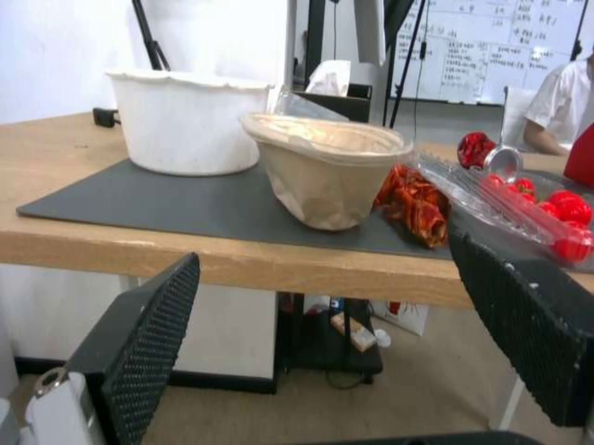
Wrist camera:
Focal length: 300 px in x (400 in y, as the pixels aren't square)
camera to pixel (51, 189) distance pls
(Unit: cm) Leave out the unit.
32.3

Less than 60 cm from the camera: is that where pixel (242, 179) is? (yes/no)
yes

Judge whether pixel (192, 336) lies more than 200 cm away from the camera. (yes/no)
no

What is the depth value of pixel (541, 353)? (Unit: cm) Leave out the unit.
7.4

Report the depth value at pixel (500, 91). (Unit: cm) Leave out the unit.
250.7

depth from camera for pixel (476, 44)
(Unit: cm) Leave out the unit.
241.9

